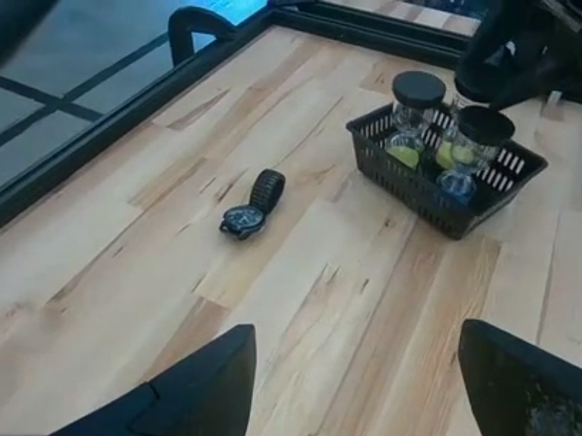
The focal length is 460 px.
**Tapping the watch on its right side as the camera sees it: will that move the watch away from the black lid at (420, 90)?**
Yes

**To crop this photo so the watch stays in but the black lid is cut off, which side should I trim from, left or right?**
Right

**To drag a selection box from the center of the black lid to the center of the watch in top-origin pixel coordinates, would the y displacement be negative or positive?**
Positive

